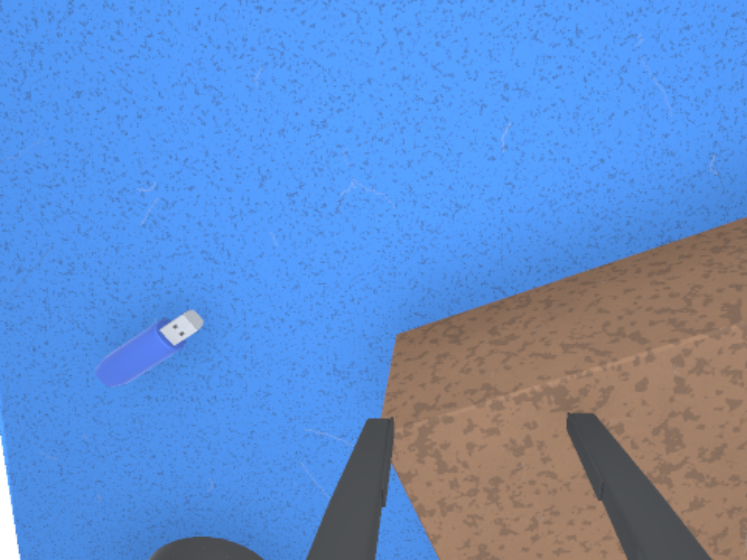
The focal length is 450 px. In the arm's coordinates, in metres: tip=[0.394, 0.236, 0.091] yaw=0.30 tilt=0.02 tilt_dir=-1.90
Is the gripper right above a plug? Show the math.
Plug: at (147, 349)
Where the gripper would land: (479, 414)
Error right in the image ≈ -0.122 m
Error up in the image ≈ -0.005 m, after correcting for the viewing angle (in raw pixels, the point is above the landing spot)
Image right, in the arm's axes = (cos(yaw), sin(yaw)) = (cos(0.30), sin(0.30)) = (0.955, 0.296)
Image up, in the arm's axes = (-sin(yaw), cos(yaw)) = (-0.296, 0.955)
Move = error right * image right + error up * image up = -0.122 * (0.955, 0.296) + (-0.005) * (-0.296, 0.955) = (-0.115, -0.041) m
Target = tip + move = (0.394, 0.236) + (-0.115, -0.041) = (0.279, 0.195) m
Distance to move = sqrt((-0.115)^2 + (-0.041)^2) = 0.122 m
Lined up (within 0.02 m)? 0.122 >= 0.02, so no
